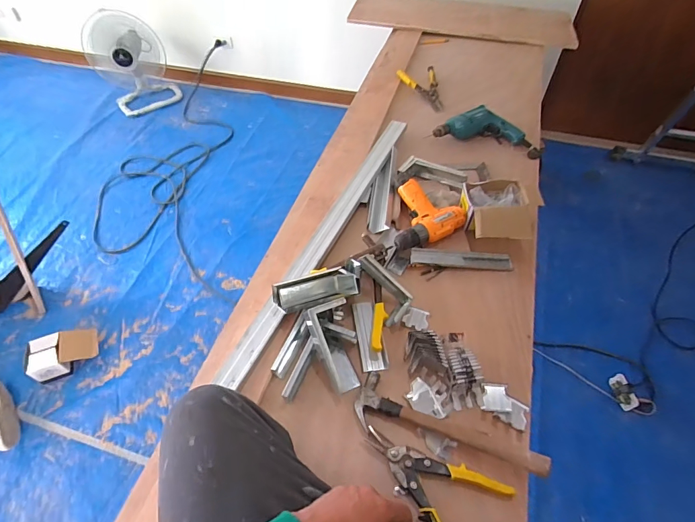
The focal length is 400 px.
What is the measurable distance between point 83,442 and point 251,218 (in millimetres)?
1140

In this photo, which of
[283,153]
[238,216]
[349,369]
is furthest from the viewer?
[283,153]

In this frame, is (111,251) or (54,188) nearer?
(111,251)

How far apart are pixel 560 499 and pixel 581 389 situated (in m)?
0.401

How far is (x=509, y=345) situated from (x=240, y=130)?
2.214 meters

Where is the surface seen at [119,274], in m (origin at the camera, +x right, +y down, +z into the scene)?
(-1.034, 0.059, 1.819)

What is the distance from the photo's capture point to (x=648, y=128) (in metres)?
2.221

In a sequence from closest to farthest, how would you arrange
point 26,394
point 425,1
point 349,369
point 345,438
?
point 345,438 → point 349,369 → point 26,394 → point 425,1

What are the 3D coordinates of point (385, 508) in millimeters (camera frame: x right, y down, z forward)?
(43, 278, 452)

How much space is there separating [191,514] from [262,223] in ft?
5.223

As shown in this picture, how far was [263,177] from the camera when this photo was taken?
2194 mm

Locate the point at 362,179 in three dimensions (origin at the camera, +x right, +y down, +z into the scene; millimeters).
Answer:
(40, -214, 1050)

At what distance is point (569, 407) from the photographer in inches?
55.33

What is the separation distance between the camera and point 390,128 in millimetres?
1215

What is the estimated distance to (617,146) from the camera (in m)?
2.368

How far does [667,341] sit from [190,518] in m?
1.798

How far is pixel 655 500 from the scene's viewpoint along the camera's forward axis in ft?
3.932

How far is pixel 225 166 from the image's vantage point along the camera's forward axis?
2273 millimetres

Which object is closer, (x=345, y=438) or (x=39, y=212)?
(x=345, y=438)

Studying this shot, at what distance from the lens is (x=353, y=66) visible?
2287 millimetres

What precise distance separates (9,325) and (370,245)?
1.710 metres

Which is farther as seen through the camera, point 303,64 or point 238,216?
point 303,64

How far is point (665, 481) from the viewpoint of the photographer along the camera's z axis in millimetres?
1254
